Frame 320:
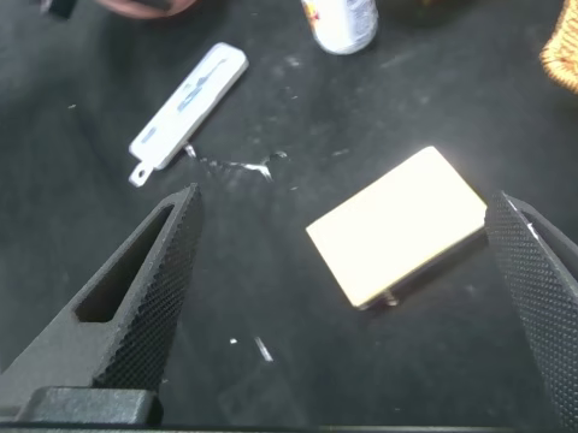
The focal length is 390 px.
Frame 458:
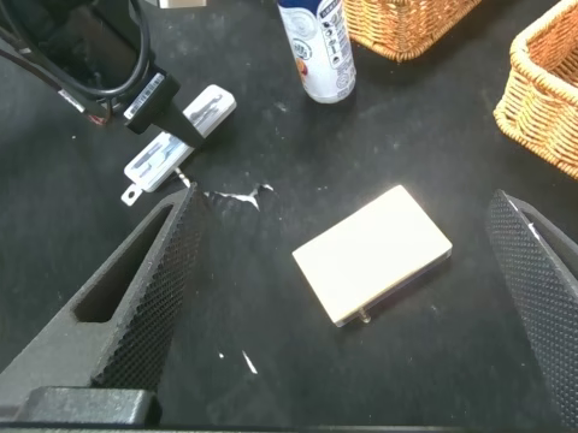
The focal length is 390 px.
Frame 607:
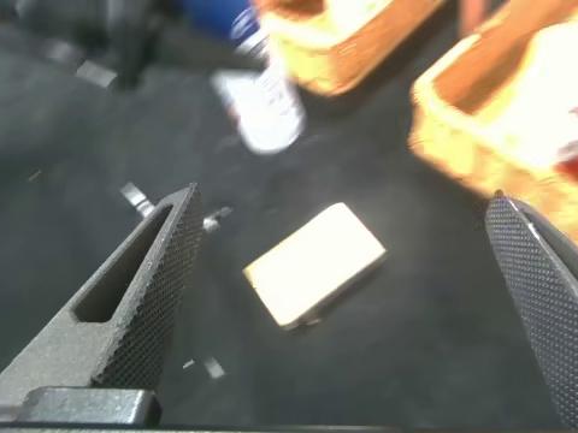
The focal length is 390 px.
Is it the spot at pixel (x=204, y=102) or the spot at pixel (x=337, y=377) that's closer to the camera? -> The spot at pixel (x=337, y=377).
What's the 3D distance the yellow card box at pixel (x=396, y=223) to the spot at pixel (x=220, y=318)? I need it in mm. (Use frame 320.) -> About 137 mm.
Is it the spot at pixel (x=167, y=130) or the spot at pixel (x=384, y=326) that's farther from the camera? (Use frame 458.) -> The spot at pixel (x=167, y=130).
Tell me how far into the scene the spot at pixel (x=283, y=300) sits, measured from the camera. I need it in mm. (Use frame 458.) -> About 295 mm.
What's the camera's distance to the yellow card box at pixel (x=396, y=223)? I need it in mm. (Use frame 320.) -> About 237 mm.
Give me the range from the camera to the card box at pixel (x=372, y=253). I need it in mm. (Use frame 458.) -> About 273 mm.
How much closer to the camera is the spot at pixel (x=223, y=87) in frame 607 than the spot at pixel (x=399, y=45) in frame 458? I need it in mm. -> 53 mm.
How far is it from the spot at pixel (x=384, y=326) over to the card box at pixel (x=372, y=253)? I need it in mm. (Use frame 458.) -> About 51 mm.
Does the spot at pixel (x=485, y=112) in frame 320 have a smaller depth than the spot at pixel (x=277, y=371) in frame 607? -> Yes.
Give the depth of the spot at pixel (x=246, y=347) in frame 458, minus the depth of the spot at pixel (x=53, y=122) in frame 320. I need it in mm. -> -133 mm.
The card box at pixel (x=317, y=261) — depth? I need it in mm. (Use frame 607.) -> About 324 mm.
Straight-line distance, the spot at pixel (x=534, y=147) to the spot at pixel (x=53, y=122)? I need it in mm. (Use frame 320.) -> About 442 mm.
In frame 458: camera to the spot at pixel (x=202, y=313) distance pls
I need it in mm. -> About 310 mm.
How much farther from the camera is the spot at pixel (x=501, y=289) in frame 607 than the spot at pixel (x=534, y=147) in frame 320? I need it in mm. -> 54 mm.
